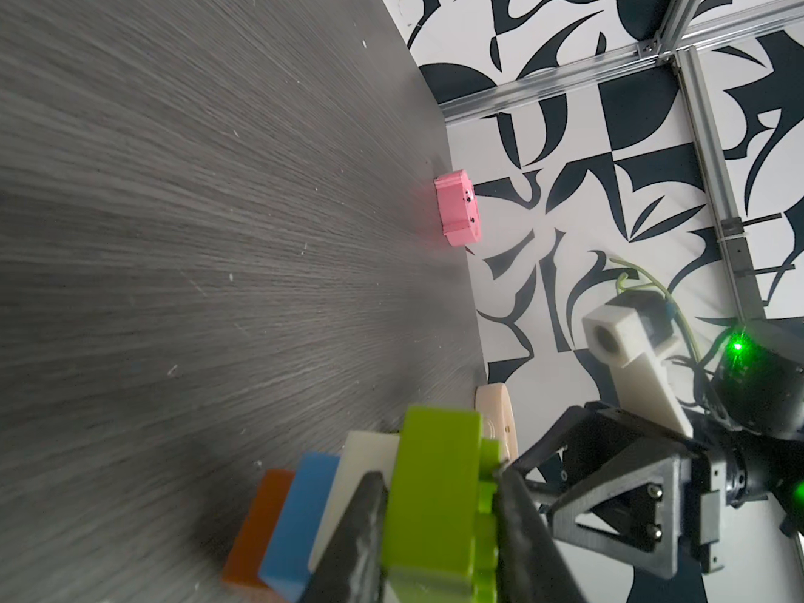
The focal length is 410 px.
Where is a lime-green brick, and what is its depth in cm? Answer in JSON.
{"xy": [440, 551], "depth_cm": 7.3}
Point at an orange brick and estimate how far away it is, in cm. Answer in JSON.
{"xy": [254, 535], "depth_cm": 13.2}
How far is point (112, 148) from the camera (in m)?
0.126
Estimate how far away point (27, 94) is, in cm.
10.6
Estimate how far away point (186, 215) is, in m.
0.149
